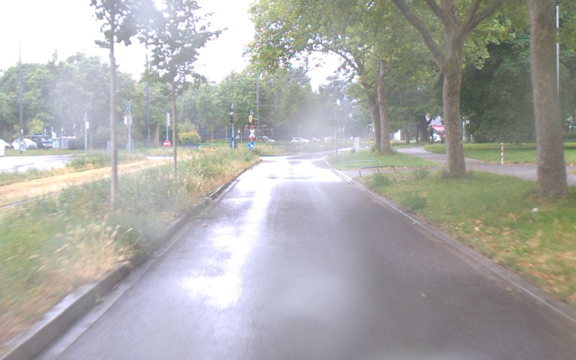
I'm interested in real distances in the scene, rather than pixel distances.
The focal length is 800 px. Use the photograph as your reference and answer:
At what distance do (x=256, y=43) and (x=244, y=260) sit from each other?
43.3 m

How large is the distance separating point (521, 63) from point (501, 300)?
44001mm

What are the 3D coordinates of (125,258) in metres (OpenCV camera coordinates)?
(-1.66, 0.76, 8.28)

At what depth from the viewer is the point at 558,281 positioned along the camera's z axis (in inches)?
328

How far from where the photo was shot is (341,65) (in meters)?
52.3

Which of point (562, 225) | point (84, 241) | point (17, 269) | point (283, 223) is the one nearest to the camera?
point (17, 269)

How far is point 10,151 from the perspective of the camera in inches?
3134

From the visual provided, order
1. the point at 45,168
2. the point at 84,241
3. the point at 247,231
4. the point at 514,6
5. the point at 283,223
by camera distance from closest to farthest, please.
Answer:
the point at 84,241, the point at 247,231, the point at 283,223, the point at 514,6, the point at 45,168

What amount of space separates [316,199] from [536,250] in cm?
986

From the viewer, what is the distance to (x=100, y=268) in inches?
331

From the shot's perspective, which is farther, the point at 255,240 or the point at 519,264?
the point at 255,240

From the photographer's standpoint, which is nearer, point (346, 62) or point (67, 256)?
point (67, 256)

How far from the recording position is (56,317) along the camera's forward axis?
6.50 m

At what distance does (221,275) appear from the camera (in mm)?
8887

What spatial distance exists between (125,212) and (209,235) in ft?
5.32

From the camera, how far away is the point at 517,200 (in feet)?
50.2

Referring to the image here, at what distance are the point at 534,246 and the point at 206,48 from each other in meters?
11.4

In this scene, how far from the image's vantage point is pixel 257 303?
294 inches

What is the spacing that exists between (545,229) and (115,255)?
6.36 m

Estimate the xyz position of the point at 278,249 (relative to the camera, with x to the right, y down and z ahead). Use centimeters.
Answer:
(-13, 91, 1104)

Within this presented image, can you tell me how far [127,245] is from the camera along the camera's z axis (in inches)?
388

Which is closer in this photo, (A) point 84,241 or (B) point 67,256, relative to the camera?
(B) point 67,256

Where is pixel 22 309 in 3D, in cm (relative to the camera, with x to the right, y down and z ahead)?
(-207, 96, 635)
